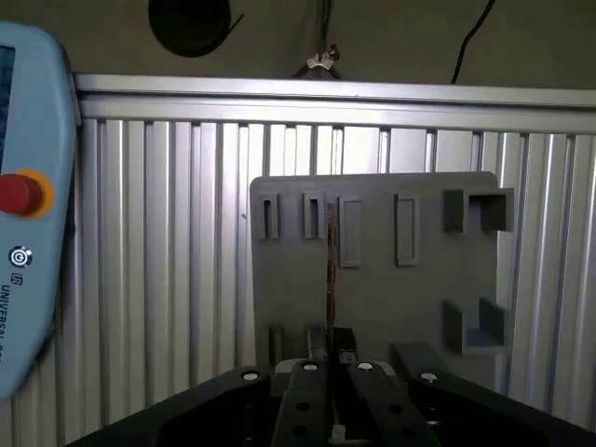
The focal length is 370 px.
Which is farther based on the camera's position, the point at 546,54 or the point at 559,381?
the point at 546,54

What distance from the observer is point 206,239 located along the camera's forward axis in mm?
314

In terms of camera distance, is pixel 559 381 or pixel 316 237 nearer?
pixel 316 237

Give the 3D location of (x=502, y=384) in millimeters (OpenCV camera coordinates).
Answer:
(182, 140, 324)

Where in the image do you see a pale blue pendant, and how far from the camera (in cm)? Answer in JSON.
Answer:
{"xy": [28, 234], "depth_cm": 27.9}

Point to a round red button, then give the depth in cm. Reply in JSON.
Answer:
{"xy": [19, 195], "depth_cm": 26.0}

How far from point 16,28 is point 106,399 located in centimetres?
30.7

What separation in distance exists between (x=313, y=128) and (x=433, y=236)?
13.5cm

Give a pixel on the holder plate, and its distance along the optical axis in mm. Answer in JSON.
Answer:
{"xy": [391, 290], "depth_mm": 311}

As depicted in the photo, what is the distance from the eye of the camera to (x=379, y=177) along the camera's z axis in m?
0.304

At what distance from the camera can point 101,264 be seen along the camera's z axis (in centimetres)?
31.7

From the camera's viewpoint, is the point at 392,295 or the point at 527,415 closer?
the point at 527,415

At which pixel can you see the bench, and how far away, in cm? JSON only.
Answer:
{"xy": [169, 234], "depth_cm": 31.4}

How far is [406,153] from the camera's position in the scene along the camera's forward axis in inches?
12.17

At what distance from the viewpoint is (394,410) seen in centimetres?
9.3

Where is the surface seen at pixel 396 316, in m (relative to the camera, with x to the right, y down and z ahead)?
(0.083, 0.076, 0.313)

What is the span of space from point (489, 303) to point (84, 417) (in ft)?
1.198

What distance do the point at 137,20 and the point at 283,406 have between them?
4.178ft

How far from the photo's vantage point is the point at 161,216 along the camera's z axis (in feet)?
1.025

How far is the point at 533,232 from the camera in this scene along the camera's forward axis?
31.5 centimetres

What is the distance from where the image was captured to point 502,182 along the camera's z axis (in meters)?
0.311
